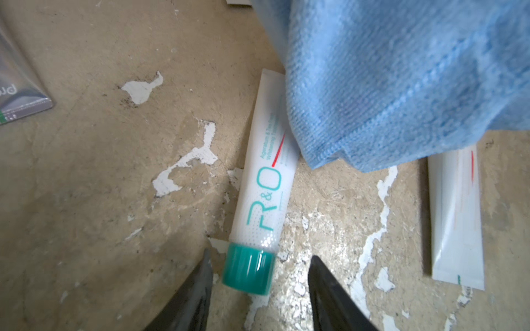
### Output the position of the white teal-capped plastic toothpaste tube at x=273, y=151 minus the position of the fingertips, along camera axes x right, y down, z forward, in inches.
(0.3, -2.3, 1.1)

